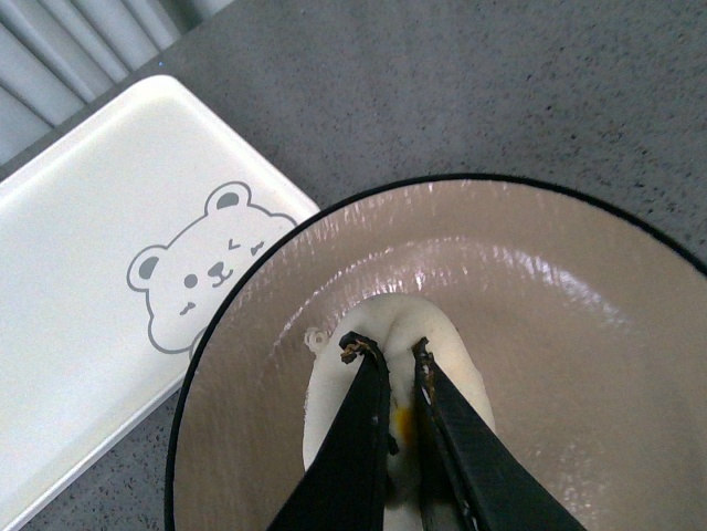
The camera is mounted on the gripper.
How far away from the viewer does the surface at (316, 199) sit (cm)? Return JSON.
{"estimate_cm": 28.6}
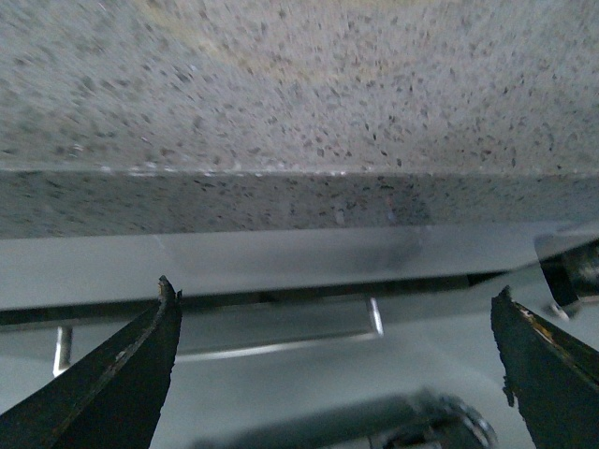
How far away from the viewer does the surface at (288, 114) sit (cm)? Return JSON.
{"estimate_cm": 11.2}
